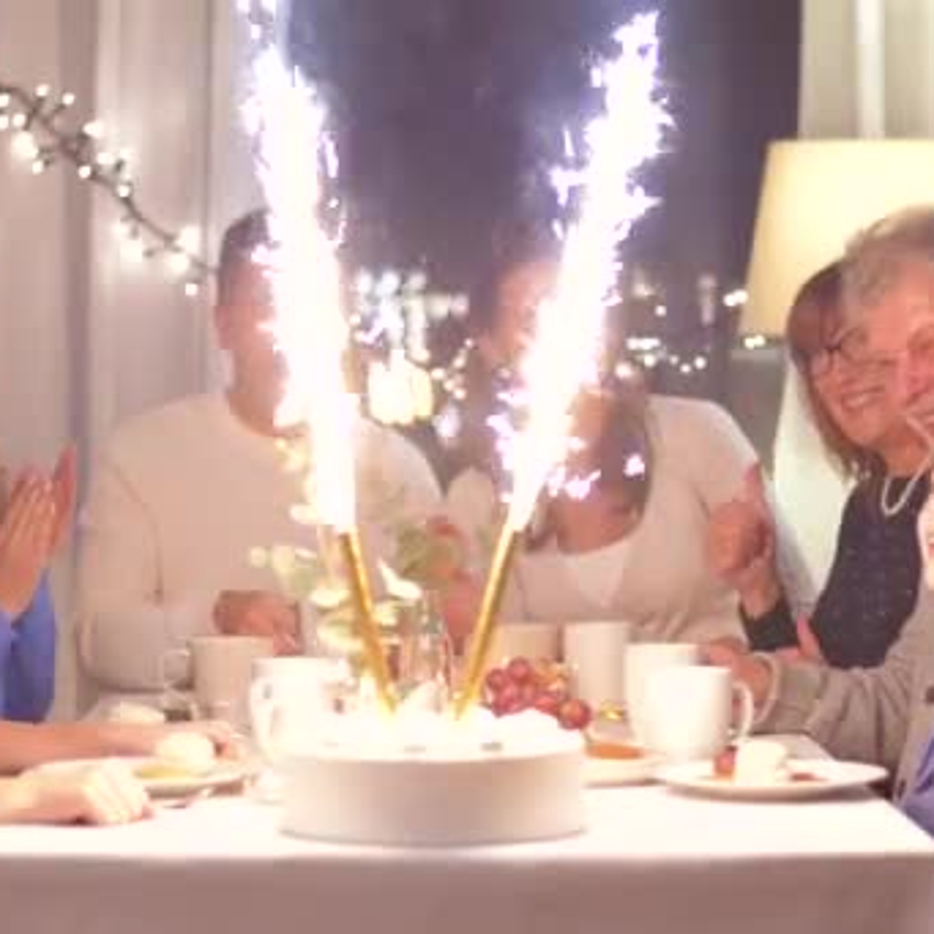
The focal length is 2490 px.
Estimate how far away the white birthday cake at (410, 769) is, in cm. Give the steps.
Opposite edges: (277, 778), (584, 773)
Physical span ≈ 23.0 cm
Apparent span = sqrt((584 - 277)^2 + (778 - 773)^2) = 307 px
Depth = focal length * physical span / apparent span = 2490 * 23.0 / 307 = 186.5 cm
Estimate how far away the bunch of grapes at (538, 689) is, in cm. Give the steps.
Opposite edges: (484, 689), (591, 710)
Physical span ≈ 10.4 cm
Apparent span = sqrt((591 - 484)^2 + (710 - 689)^2) = 109 px
Depth = focal length * physical span / apparent span = 2490 * 10.4 / 109 = 237.6 cm
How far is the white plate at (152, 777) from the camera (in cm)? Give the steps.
Opposite edges: (53, 765), (249, 772)
Physical span ≈ 16.5 cm
Apparent span = sqrt((249 - 53)^2 + (772 - 765)^2) = 196 px
Depth = focal length * physical span / apparent span = 2490 * 16.5 / 196 = 209.6 cm
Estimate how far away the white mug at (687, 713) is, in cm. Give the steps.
Opposite edges: (635, 709), (754, 709)
Physical span ≈ 11.0 cm
Apparent span = 754 - 635 = 119 px
Depth = focal length * physical span / apparent span = 2490 * 11.0 / 119 = 230.2 cm
